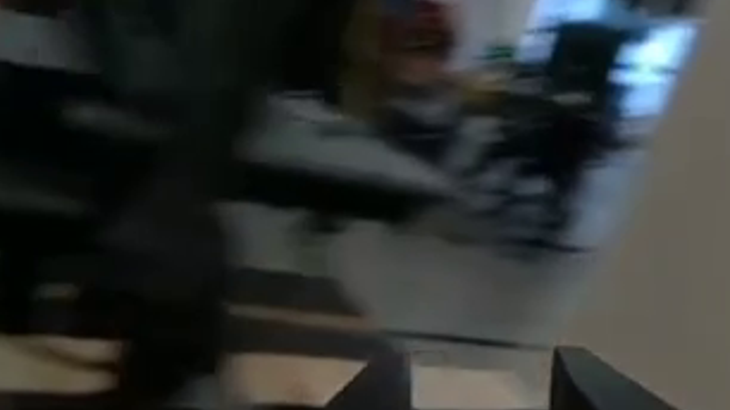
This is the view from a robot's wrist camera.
Please determine whether the surface at (x=265, y=368) is closer to the camera than the surface at (x=535, y=160).
Answer: yes
Depth to the surface at (x=518, y=258), please. (in meters) Round it. Leave out the unit.
Answer: 4.5
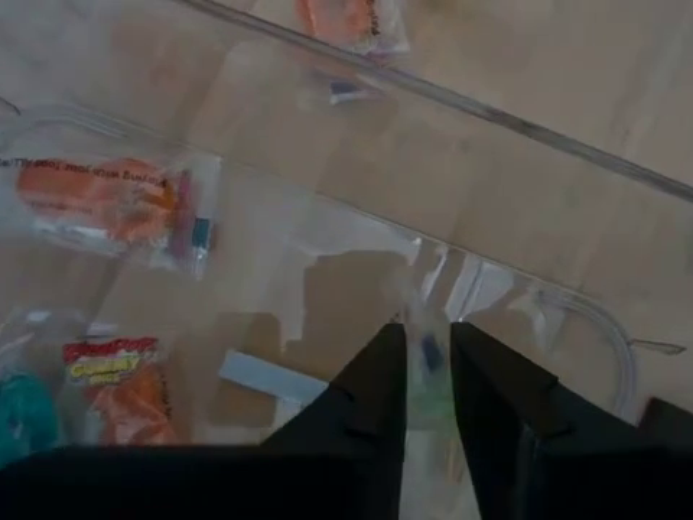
Please determine whether the surface at (x=231, y=90) is closer to the camera than the surface at (x=348, y=389).
Answer: no
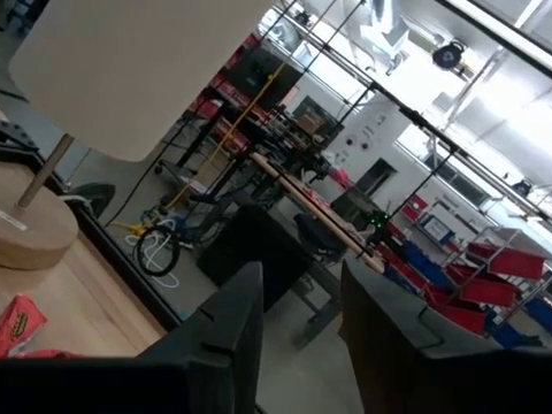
Please determine whether the surface at (x=56, y=89) is closer to the camera than the surface at (x=322, y=112).
Answer: yes
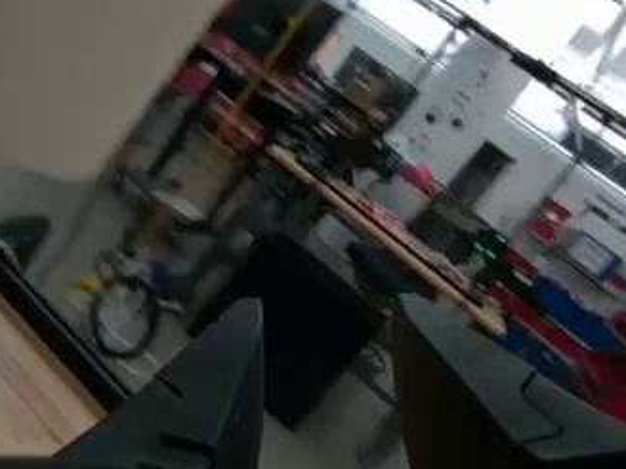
Please determine whether the surface at (x=451, y=298) is closer to the camera than the surface at (x=600, y=241).
Answer: yes
